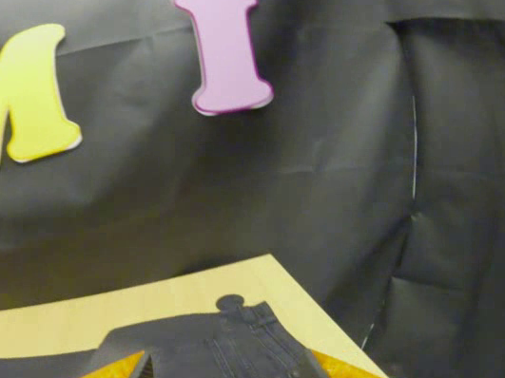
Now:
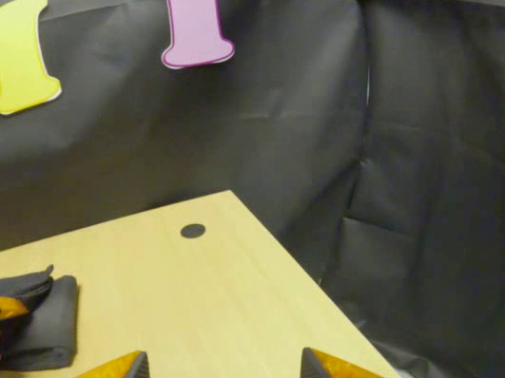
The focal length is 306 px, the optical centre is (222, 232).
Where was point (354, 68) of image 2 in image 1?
[397, 112]
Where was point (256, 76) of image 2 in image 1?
[297, 123]
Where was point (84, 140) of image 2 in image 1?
[107, 195]
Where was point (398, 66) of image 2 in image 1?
[443, 106]
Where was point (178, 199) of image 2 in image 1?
[213, 265]
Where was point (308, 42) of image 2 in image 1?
[349, 84]
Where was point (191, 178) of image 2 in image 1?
[229, 241]
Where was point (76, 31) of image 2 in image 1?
[96, 69]
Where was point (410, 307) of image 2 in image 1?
[461, 366]
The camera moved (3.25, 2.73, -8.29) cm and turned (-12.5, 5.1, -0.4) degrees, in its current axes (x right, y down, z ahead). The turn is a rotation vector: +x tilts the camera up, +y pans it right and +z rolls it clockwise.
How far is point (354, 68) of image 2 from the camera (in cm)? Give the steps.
Match in image 1: (397, 112)
Lens distortion: too large to triangulate
Estimated depth ≈ 61.2 cm
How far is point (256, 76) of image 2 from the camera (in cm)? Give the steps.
Match in image 1: (297, 123)
Lens distortion: too large to triangulate
Estimated depth ≈ 60.7 cm
